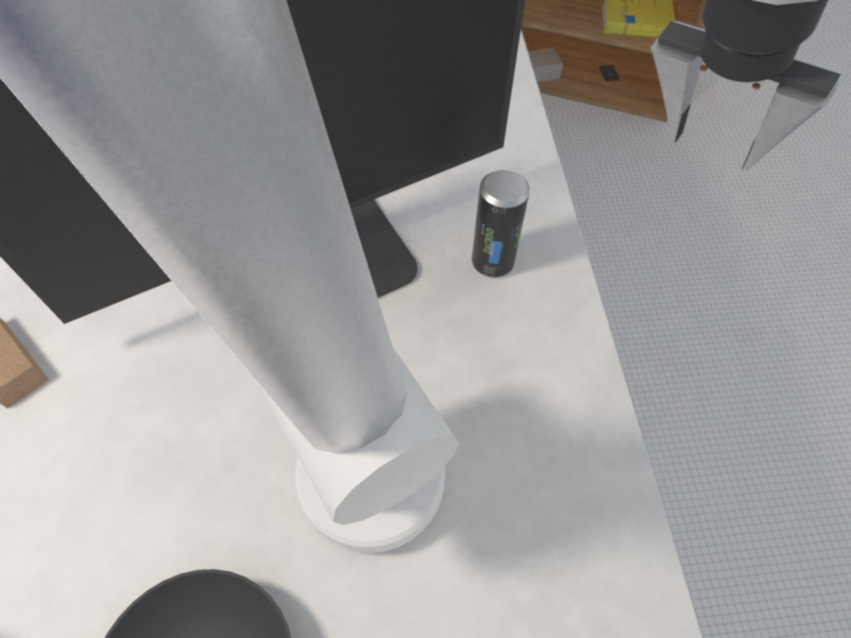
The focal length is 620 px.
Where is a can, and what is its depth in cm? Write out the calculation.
Pixel: (499, 222)
Edges: (476, 219), (521, 228)
Size in pixels = sqrt((521 - 476)^2 + (228 - 219)^2) = 46 px
Actual size: about 5.1 cm
Depth = focal length * actual size / size in pixels = 620 * 5.1 / 46 = 68.7 cm
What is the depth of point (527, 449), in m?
0.639
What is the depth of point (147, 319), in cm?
71.9
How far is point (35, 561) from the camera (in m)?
0.579
